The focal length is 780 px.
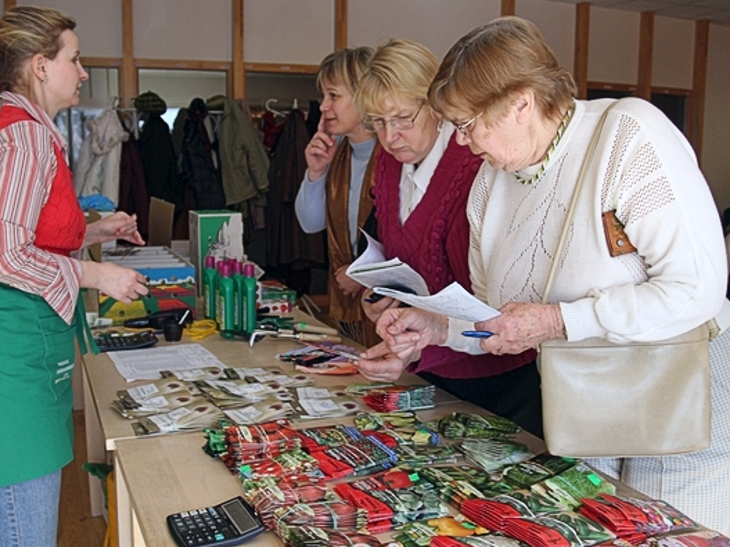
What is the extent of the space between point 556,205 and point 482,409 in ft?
1.93

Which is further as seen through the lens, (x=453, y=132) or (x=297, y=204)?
(x=297, y=204)

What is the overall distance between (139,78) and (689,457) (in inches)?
265

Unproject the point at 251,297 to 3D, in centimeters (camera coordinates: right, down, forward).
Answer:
(-37, 8, 256)

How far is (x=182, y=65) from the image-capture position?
22.3 ft

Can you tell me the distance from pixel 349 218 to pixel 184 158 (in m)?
4.05

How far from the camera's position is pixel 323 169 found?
291 centimetres

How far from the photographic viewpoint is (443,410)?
178 cm

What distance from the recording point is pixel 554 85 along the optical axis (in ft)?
4.53

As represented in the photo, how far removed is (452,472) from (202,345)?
1280mm

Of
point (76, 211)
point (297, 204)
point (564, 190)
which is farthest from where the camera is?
point (297, 204)

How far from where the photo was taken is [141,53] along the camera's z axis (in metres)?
6.66

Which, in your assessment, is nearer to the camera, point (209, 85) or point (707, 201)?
point (707, 201)

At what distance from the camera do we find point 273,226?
6.69 m

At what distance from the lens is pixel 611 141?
1.34 meters

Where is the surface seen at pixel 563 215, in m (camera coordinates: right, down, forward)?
(0.36, -0.10, 1.41)

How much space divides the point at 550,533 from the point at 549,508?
94 millimetres

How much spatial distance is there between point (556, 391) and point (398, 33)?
21.9ft

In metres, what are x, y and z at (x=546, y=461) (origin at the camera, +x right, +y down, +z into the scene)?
(0.32, 0.34, 1.40)

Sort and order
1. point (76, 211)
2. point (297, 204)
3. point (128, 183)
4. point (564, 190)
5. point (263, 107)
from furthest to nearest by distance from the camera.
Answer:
point (263, 107) → point (128, 183) → point (297, 204) → point (76, 211) → point (564, 190)

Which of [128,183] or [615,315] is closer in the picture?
[615,315]

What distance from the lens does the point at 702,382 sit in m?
1.34

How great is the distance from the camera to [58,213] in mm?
1734
